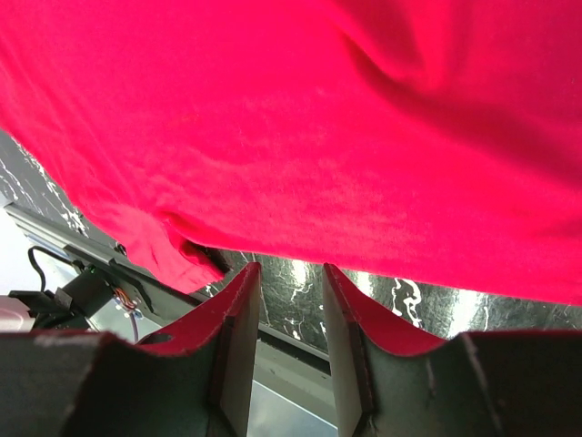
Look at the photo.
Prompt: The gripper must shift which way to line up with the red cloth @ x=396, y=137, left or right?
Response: right

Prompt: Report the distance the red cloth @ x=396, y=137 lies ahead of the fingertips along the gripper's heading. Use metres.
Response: That'd be 0.059 metres.

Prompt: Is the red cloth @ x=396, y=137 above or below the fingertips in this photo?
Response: In the photo, the red cloth @ x=396, y=137 is above the fingertips.

